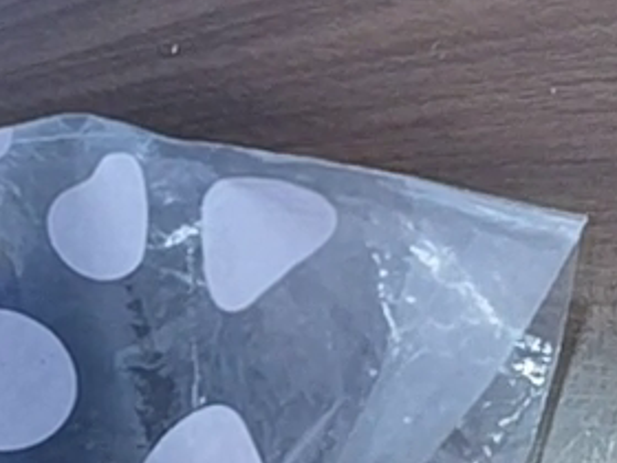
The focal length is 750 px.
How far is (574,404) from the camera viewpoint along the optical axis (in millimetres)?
138

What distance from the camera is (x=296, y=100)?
19.2 centimetres

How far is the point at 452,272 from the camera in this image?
0.506ft

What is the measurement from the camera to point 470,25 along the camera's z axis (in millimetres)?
181

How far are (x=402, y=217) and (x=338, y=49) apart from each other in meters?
0.056

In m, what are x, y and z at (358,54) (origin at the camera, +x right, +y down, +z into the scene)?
(0.013, -0.046, 0.191)

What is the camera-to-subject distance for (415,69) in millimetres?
182

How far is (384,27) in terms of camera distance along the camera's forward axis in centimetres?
19.1

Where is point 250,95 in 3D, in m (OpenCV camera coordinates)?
(-0.015, -0.036, 0.198)

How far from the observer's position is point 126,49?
0.225 metres

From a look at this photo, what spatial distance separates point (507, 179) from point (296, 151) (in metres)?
0.053

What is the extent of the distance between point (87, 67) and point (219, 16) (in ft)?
0.157

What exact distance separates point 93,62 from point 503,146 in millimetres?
134

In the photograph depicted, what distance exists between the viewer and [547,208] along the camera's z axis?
0.156 meters

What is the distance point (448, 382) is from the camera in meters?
0.147

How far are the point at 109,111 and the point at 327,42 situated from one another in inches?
2.74

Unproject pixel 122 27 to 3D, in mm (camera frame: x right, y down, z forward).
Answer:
(-59, -66, 230)
